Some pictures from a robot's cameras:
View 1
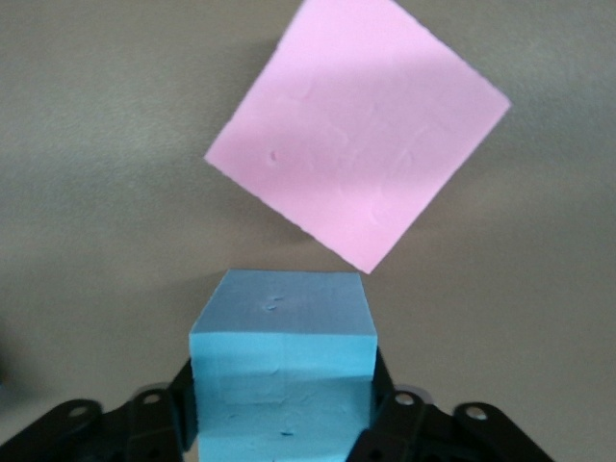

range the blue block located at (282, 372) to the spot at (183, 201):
3.5 inches
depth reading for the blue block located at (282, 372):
4.9 inches
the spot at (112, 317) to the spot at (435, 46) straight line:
7.1 inches
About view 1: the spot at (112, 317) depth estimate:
7.2 inches
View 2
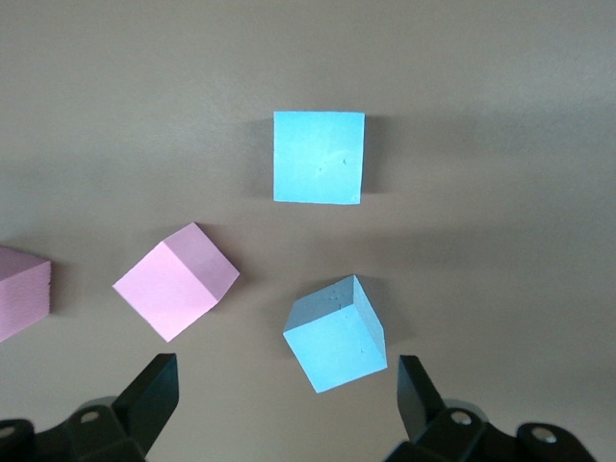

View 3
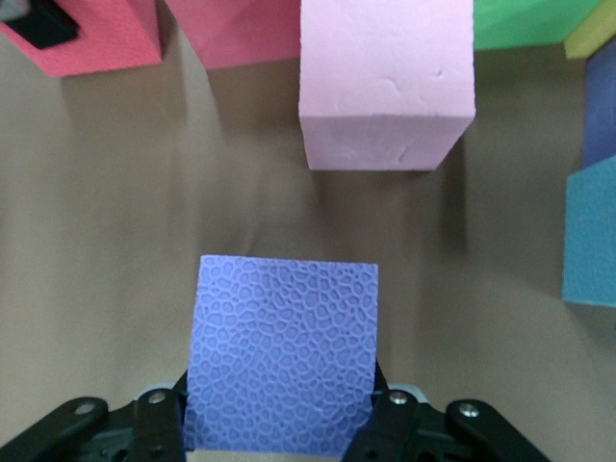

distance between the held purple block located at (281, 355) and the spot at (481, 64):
6.9 inches
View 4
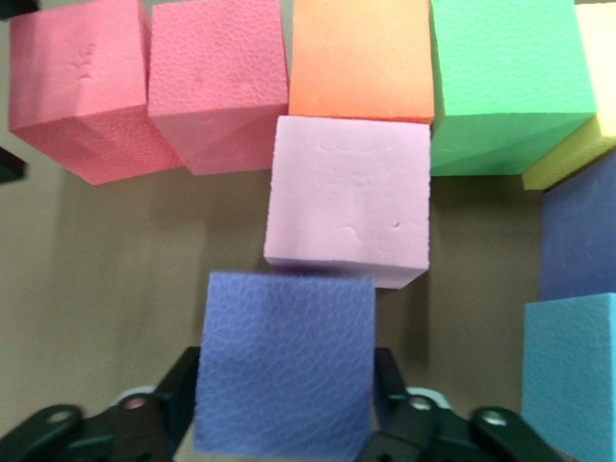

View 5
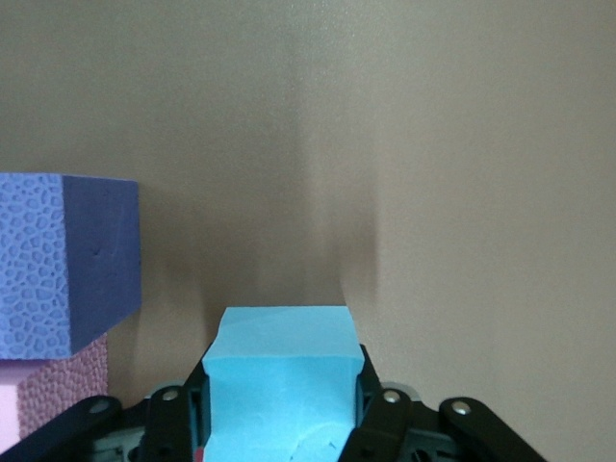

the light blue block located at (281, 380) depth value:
4.9 inches
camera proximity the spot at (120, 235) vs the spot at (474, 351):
the spot at (120, 235)
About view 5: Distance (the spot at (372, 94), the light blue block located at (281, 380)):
5.2 inches
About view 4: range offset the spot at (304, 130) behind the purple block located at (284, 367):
0.9 inches
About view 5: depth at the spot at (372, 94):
6.9 inches
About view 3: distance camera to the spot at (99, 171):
7.7 inches
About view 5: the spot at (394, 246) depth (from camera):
7.2 inches
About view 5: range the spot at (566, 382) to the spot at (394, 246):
4.7 inches
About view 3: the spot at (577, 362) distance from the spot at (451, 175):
4.1 inches
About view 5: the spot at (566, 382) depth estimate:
7.7 inches
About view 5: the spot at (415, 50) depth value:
6.9 inches
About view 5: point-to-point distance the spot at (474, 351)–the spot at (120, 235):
7.0 inches
